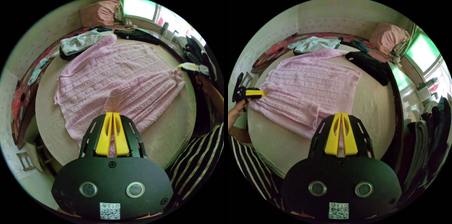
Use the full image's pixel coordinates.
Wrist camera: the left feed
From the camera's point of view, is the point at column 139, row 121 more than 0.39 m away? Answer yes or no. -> No.
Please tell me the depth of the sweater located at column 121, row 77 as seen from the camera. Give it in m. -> 0.194 m.
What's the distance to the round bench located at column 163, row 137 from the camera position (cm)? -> 17.3 cm.
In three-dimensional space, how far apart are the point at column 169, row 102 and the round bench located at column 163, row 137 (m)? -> 0.123 m.
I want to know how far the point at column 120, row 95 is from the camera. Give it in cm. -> 15.7 cm.
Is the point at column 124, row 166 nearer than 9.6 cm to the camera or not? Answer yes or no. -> Yes.
